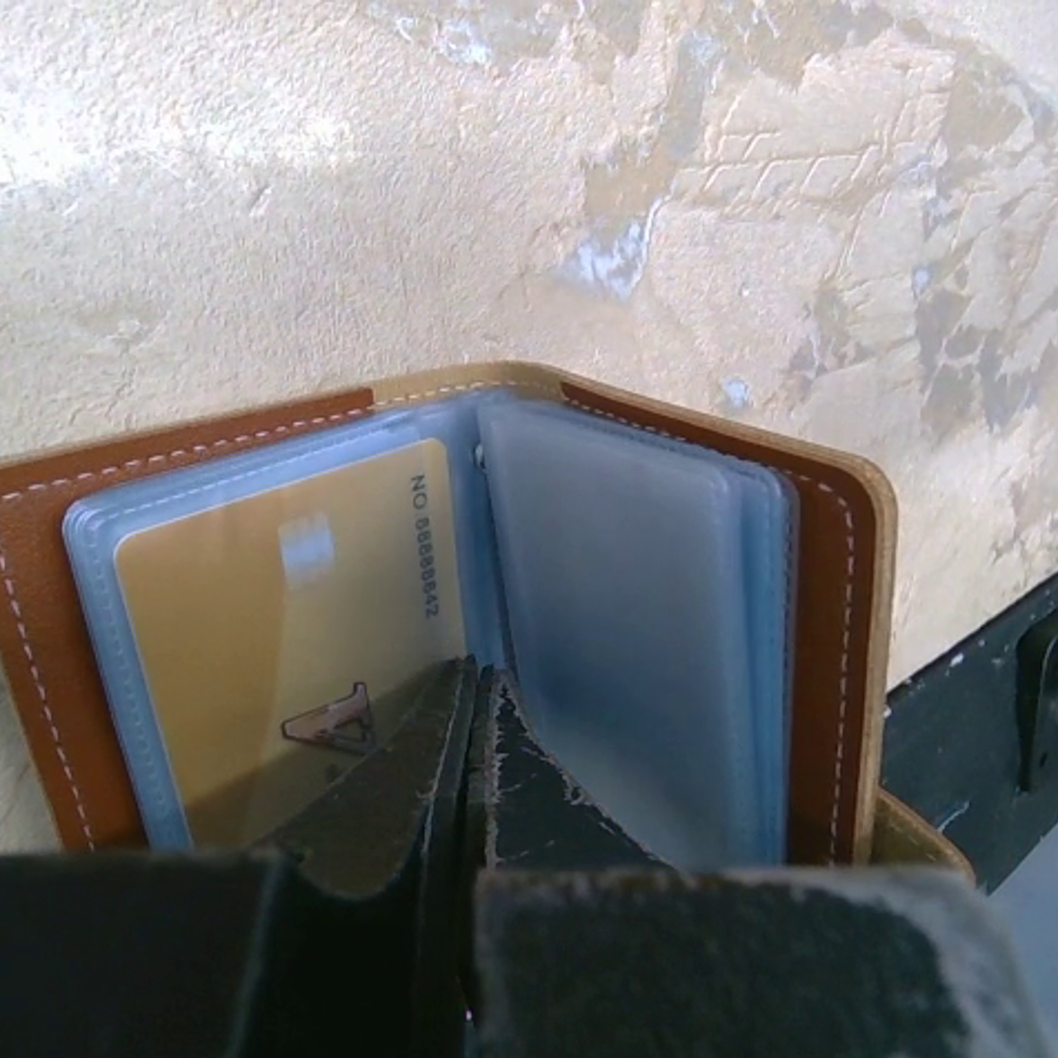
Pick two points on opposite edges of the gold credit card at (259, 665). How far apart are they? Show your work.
Real span: about 4.9 cm
Edge pixels: (151, 700), (458, 603)
Span in pixels = sqrt((458 - 151)^2 + (700 - 603)^2) = 322 px
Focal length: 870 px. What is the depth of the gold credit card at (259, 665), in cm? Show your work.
Distance = focal length * real span / span in pixels = 870 * 4.9 / 322 = 13.2 cm
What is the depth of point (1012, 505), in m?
0.291
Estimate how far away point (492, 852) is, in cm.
7.3
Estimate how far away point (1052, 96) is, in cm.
24.3
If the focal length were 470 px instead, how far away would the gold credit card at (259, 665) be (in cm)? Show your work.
Distance = focal length * real span / span in pixels = 470 * 4.9 / 322 = 7.2 cm
